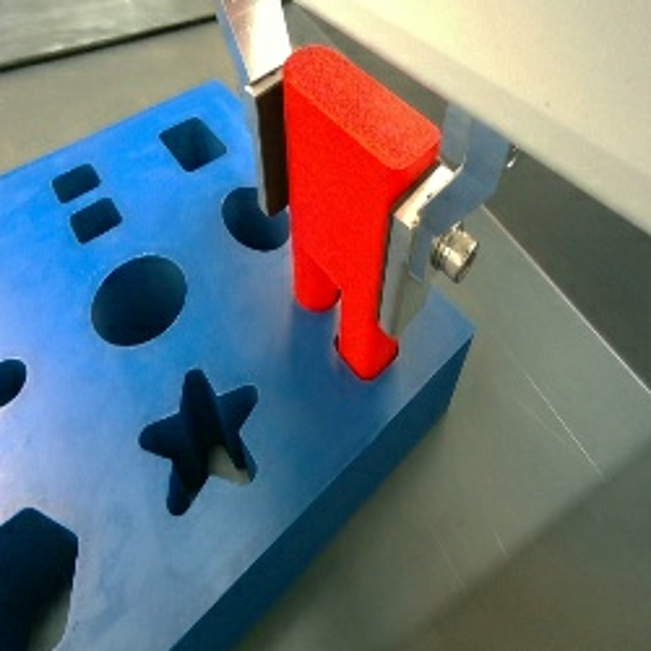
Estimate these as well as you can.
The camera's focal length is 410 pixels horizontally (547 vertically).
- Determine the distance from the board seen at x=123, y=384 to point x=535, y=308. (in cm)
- About 23.2 cm
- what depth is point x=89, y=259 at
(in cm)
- About 19.7 cm
